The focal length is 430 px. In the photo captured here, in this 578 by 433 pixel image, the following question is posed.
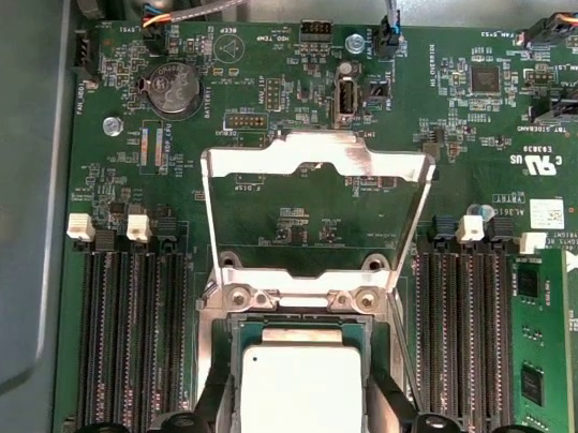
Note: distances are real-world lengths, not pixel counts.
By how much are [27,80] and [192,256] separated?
0.08 meters

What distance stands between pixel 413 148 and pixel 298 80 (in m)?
0.05

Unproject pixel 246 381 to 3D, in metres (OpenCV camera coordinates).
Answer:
(-0.015, 0.057, 0.148)

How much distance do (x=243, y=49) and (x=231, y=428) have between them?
0.463 feet

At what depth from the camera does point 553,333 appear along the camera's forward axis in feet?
0.44

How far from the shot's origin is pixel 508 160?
0.548ft

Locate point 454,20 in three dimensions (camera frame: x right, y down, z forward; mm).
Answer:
(73, -86, 186)

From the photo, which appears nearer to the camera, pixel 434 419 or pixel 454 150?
pixel 434 419

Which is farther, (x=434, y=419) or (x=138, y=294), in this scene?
(x=138, y=294)

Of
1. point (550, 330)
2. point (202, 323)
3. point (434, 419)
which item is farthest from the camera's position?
point (202, 323)

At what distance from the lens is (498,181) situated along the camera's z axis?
16.6cm

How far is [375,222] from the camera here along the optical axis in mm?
163

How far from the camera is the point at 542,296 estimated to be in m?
0.14

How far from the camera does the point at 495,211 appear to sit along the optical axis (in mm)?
165

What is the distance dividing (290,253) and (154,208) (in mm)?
54

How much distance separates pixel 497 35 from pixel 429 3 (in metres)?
0.03

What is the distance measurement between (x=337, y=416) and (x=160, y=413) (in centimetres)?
6.3

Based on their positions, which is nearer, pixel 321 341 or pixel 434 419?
pixel 434 419

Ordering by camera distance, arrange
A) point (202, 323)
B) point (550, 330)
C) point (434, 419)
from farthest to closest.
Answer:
1. point (202, 323)
2. point (550, 330)
3. point (434, 419)

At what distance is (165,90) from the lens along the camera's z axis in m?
0.16

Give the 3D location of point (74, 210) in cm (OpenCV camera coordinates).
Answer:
(-8.3, -0.2, 16.0)

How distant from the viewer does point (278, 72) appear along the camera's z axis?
0.547 feet

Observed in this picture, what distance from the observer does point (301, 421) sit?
14.8 cm
